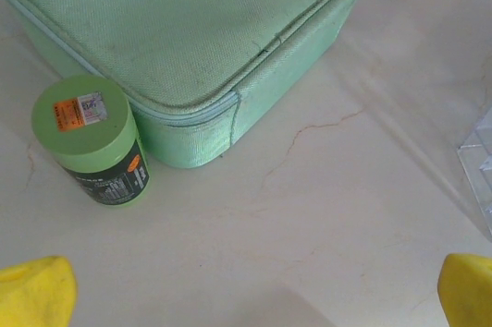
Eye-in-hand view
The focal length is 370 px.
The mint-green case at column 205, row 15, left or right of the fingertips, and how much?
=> 0.033 m to the left
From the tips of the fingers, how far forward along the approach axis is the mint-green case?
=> 0.191 m
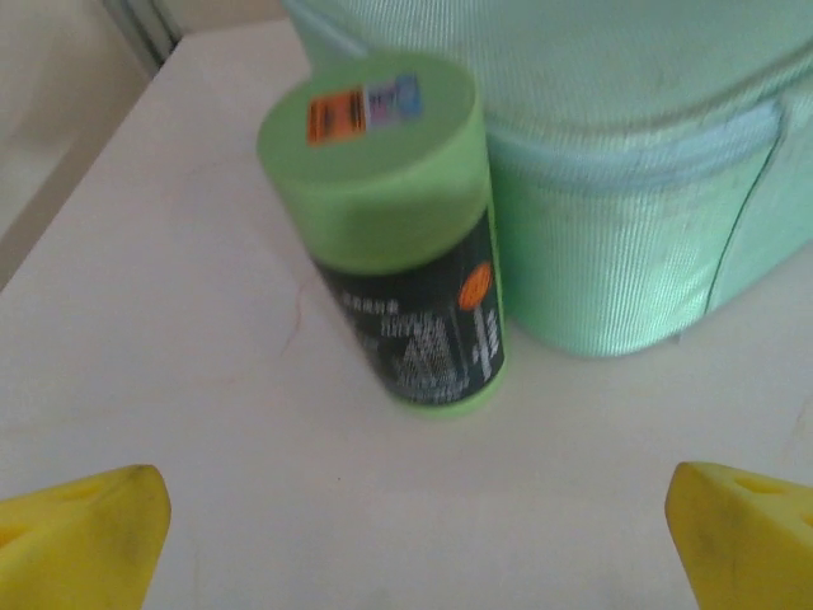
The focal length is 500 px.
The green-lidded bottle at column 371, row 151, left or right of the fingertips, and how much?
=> 0.009 m to the left
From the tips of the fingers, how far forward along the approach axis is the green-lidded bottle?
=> 0.035 m
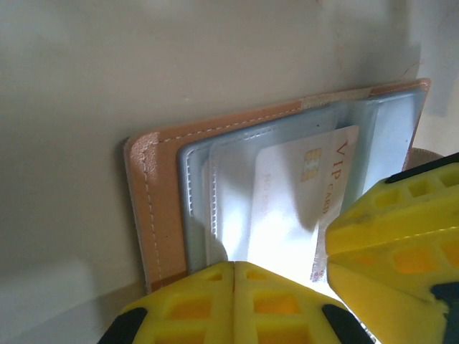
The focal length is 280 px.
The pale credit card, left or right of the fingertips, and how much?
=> 0.024 m to the right
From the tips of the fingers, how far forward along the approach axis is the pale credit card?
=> 0.022 m
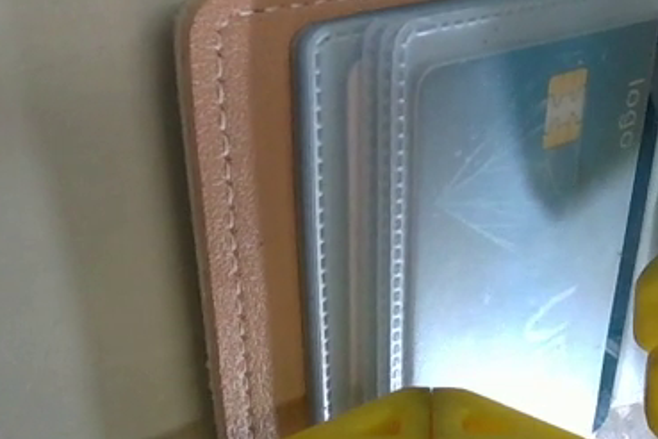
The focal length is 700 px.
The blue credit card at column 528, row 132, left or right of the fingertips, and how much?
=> 0.013 m to the right
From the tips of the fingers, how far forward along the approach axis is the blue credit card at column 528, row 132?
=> 0.020 m
